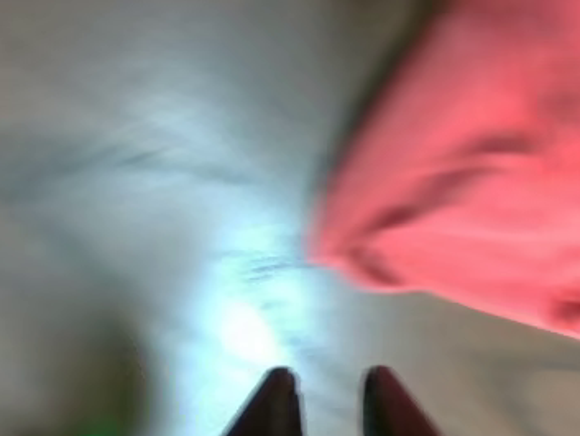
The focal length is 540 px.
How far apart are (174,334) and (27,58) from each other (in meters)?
0.110

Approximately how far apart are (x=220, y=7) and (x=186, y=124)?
1.51 inches

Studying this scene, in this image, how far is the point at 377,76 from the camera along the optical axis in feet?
0.544

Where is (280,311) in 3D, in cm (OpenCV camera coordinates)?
(-0.3, 3.6, 20.5)

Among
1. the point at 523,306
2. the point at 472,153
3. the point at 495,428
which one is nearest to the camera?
the point at 472,153

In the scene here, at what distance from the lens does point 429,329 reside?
207 millimetres

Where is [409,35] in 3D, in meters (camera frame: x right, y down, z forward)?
(0.037, -0.056, 0.160)

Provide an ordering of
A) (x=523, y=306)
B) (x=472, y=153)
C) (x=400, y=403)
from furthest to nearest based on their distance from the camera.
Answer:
(x=523, y=306) → (x=472, y=153) → (x=400, y=403)

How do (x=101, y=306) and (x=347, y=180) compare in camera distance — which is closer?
(x=347, y=180)

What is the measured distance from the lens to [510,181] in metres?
0.175

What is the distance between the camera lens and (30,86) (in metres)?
0.173

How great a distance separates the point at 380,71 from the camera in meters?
0.165

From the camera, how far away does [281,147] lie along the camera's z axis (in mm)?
177

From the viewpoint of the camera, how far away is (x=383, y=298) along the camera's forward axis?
0.660 feet

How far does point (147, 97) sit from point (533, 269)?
0.145 metres

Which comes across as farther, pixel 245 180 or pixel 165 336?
pixel 165 336

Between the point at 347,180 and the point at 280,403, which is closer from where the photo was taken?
the point at 280,403

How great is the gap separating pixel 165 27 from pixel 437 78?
85mm

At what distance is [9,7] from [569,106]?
176 mm

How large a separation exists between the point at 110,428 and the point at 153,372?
0.038 meters

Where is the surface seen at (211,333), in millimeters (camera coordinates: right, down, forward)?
(-30, 45, 211)

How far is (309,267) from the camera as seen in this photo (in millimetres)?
197

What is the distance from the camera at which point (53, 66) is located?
16.9cm
